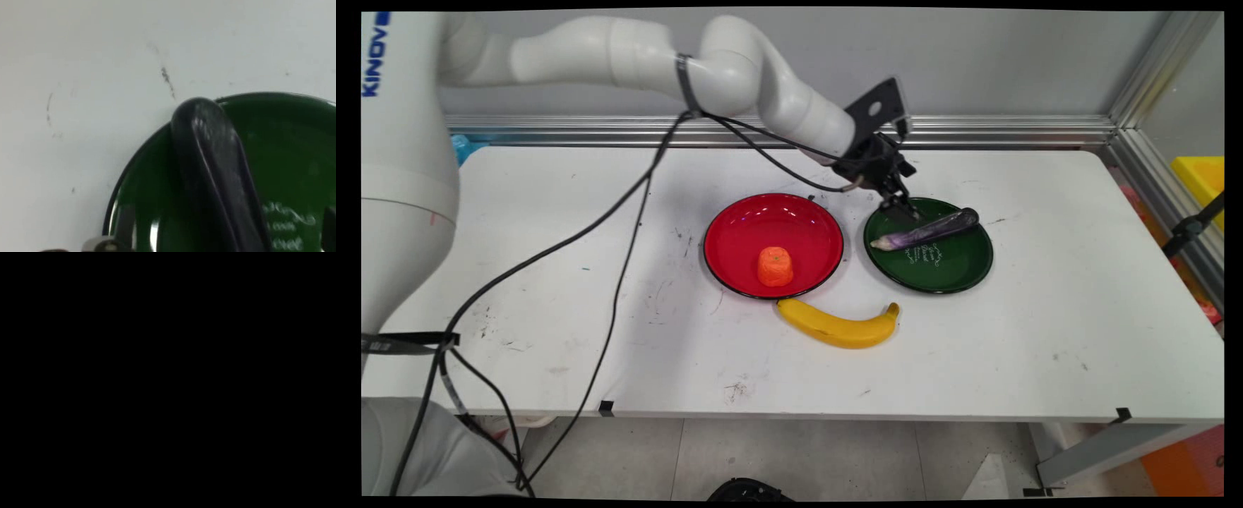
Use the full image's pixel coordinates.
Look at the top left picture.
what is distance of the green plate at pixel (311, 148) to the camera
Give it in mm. Close to 312 mm.
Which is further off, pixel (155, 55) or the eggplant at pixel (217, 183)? Pixel (155, 55), I'd say.
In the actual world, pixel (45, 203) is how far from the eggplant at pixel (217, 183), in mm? ~155 mm
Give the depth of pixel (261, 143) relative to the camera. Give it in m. 0.32 m from the camera.
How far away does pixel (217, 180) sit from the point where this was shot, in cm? That's 25 cm.
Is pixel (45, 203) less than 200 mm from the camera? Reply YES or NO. NO
